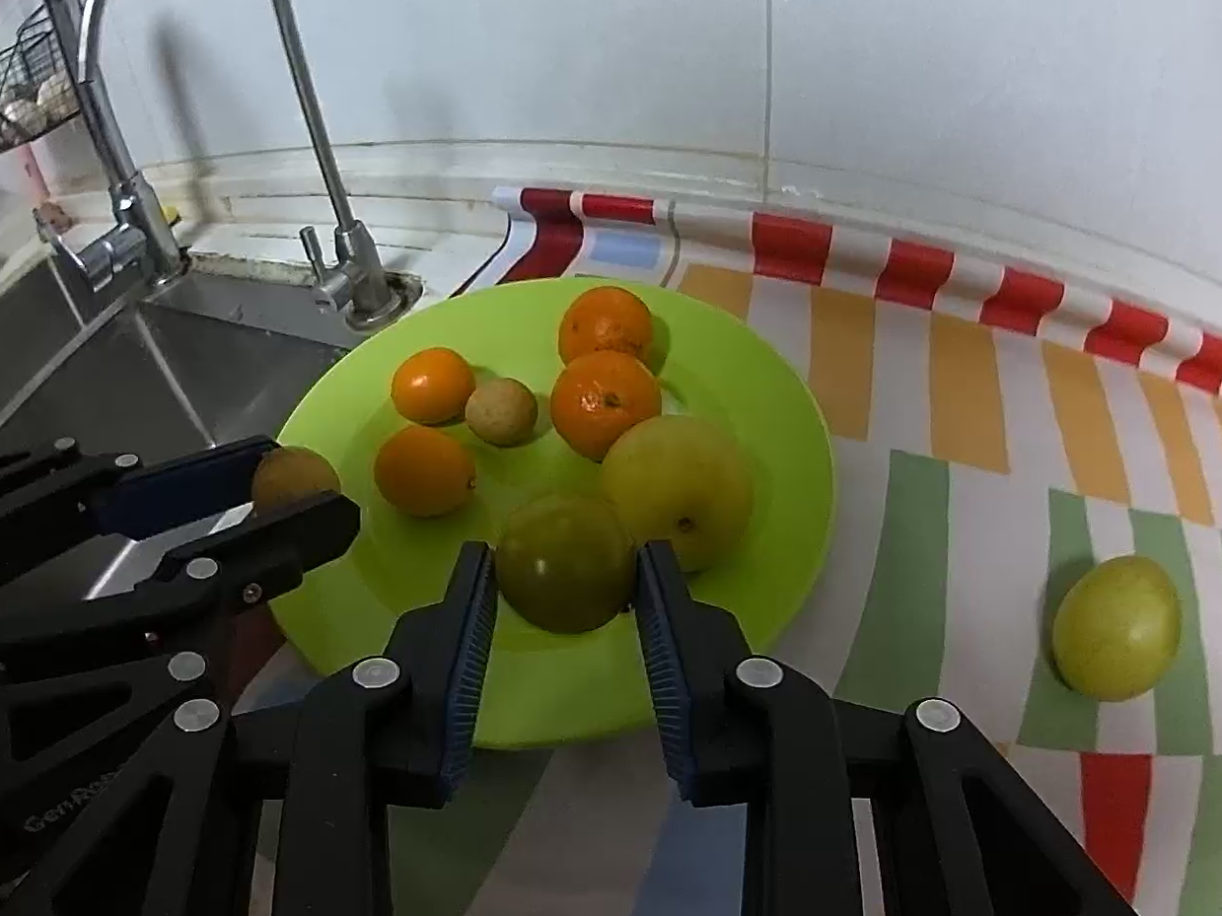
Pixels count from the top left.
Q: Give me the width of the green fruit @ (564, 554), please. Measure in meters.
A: The estimated width of the green fruit @ (564, 554) is 0.026 meters.
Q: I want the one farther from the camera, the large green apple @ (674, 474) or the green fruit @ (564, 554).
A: Given the large green apple @ (674, 474) and the green fruit @ (564, 554), the farther one from the lens is the large green apple.
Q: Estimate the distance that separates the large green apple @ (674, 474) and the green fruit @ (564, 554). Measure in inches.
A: The real-world distance between the large green apple @ (674, 474) and the green fruit @ (564, 554) is approximately 2.8 inches.
